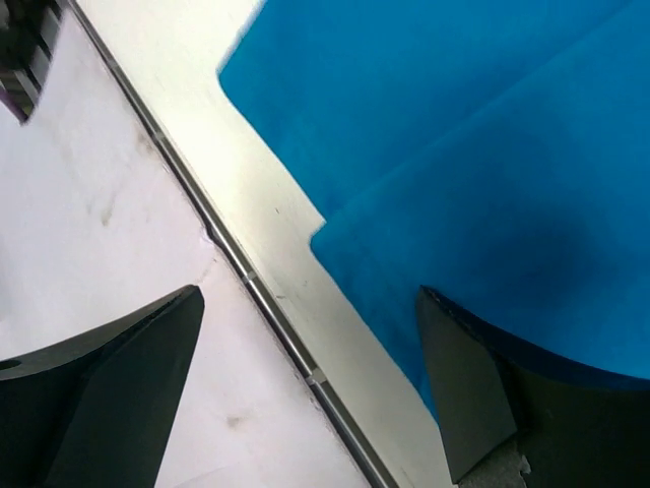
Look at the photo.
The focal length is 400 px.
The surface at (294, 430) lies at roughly 9.0 inches from the camera.
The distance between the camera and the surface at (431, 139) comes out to 5.7 inches.
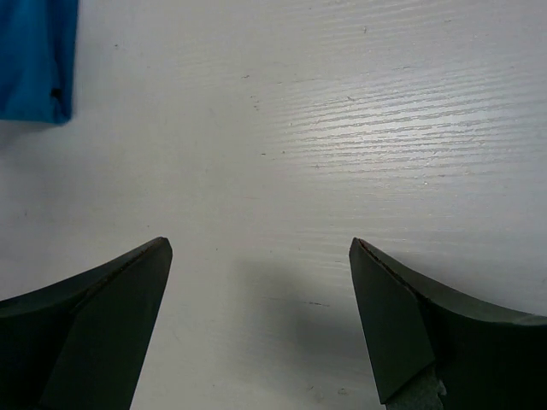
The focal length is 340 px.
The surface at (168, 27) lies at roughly 9.6 inches from the camera.
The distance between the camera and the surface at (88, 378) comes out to 3.3 inches.
